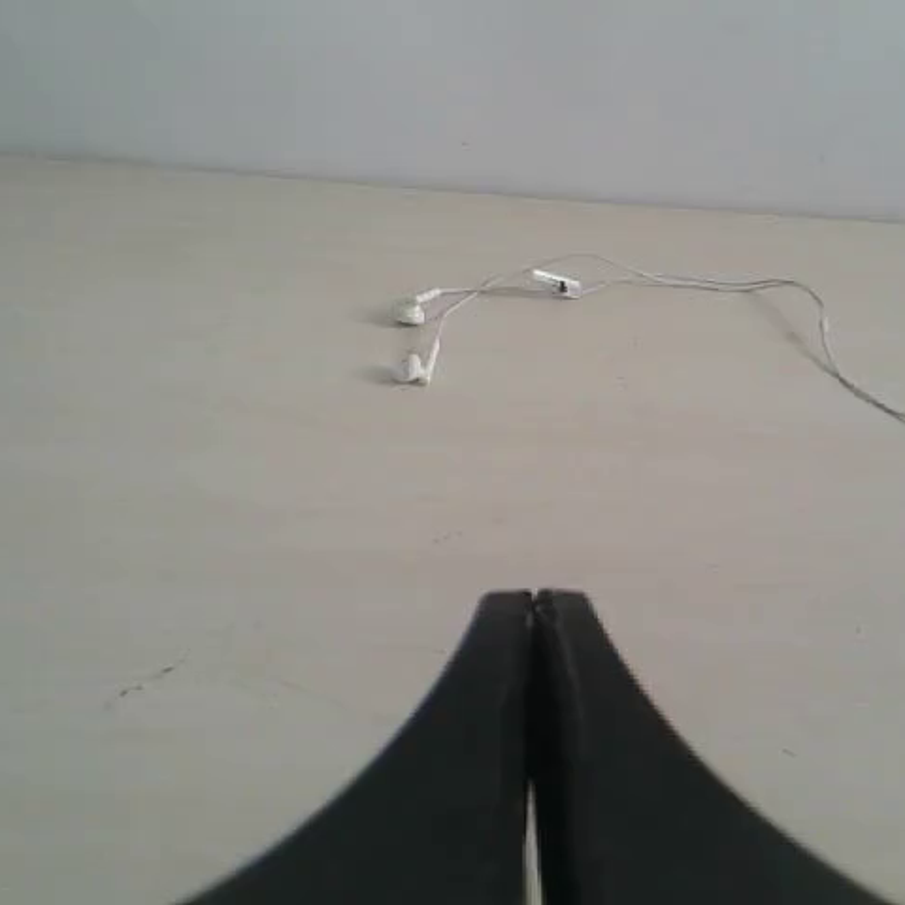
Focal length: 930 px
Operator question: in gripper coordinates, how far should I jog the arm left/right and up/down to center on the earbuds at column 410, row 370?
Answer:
6.5 cm to the left; 7.5 cm down
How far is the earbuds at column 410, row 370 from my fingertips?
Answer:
36.2 cm
